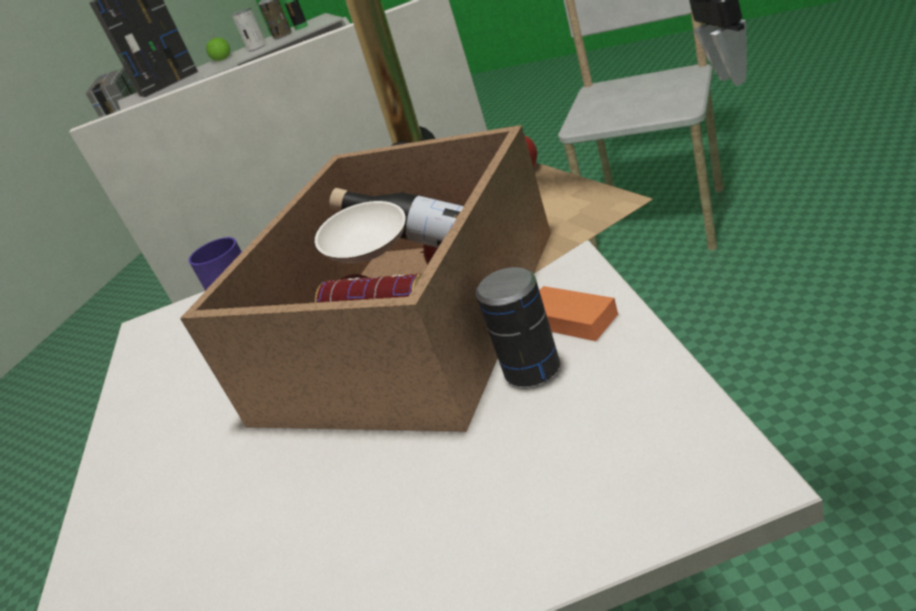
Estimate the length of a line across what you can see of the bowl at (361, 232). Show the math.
Real size ≈ 11.7 cm
Endpoints: (317, 247), (404, 218)
Apparent size = √((404 - 317)² + (247 - 218)²) = 92 px
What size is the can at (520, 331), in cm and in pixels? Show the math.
Real size ≈ 13.2 cm
Endpoints: (500, 270), (538, 385)
Apparent size = √((538 - 500)² + (385 - 270)²) = 121 px
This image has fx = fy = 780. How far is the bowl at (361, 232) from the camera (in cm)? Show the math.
Distance = focal length · real size / apparent size = 780 · 11.7 / 92 = 99.2 cm
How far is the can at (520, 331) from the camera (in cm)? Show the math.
Distance = focal length · real size / apparent size = 780 · 13.2 / 121 = 85.1 cm
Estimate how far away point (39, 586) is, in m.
2.116
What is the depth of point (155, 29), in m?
2.397
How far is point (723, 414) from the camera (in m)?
0.740
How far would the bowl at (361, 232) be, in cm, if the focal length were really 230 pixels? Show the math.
Distance = focal length · real size / apparent size = 230 · 11.7 / 92 = 29.2 cm
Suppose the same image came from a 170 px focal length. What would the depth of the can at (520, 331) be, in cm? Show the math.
Distance = focal length · real size / apparent size = 170 · 13.2 / 121 = 18.5 cm
